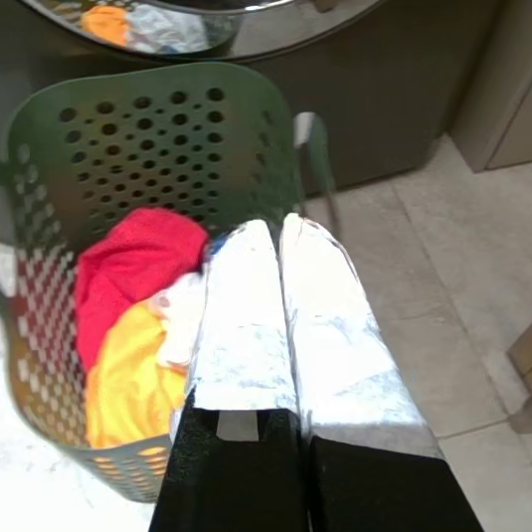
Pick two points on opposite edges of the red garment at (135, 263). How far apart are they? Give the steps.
Real size ≈ 17.9 cm
Edges: (77, 320), (186, 216)
Size in pixels = sqrt((186 - 77)^2 + (320 - 216)^2) = 151 px
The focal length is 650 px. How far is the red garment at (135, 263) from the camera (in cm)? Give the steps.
Distance = focal length * real size / size in pixels = 650 * 17.9 / 151 = 77.1 cm
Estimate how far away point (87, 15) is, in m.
0.594
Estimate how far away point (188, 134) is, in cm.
72.4
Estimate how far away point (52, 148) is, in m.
0.679
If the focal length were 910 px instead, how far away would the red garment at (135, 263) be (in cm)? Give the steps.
Distance = focal length * real size / size in pixels = 910 * 17.9 / 151 = 107.9 cm
